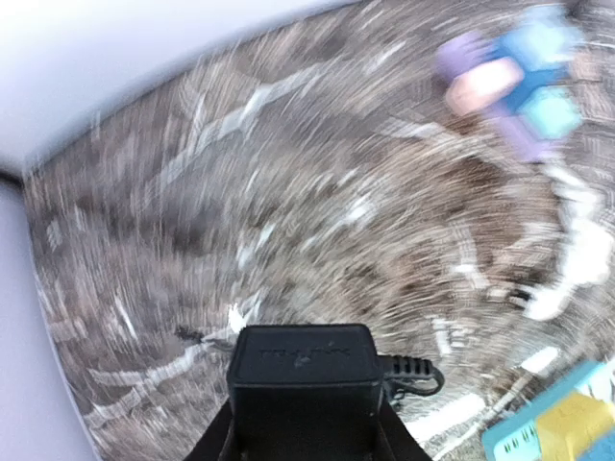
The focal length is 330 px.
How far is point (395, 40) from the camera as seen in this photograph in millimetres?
333

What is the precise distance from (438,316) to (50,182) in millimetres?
492

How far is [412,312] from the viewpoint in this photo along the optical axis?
0.287 meters

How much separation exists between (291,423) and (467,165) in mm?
312

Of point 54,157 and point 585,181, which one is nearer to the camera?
point 585,181

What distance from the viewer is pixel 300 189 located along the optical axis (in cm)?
31.5

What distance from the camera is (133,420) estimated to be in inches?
11.58

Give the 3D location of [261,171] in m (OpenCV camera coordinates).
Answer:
(-0.037, -0.060, 0.322)

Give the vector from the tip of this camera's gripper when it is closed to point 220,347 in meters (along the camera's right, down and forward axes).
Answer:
(-0.079, 0.057, 0.206)

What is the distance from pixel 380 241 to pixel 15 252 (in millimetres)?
488

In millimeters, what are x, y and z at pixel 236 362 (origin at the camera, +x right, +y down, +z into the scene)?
(-15, 31, 73)

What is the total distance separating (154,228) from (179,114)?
132 millimetres

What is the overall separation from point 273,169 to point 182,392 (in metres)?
0.245

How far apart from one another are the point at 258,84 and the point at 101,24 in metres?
0.193

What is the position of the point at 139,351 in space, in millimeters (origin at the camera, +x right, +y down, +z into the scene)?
(-169, 127, 306)

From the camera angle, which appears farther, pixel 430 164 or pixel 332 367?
pixel 430 164

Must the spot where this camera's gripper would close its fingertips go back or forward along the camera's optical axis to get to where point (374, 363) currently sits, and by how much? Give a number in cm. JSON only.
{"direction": "back", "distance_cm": 2.2}

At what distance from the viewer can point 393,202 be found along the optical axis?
0.304 m

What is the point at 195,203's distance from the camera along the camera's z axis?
324 mm

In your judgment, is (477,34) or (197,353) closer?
(197,353)

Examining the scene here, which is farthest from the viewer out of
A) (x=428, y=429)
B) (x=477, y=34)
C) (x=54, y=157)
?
(x=54, y=157)

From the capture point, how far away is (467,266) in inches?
11.31

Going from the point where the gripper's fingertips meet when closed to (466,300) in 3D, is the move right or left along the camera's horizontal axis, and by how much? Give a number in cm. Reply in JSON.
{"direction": "right", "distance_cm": 15.7}

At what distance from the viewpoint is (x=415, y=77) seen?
12.72 inches

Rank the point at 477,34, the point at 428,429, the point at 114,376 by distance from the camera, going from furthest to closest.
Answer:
the point at 477,34 > the point at 114,376 > the point at 428,429

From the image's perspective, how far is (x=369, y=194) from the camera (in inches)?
12.12

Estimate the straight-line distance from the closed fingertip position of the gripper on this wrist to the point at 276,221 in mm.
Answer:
231
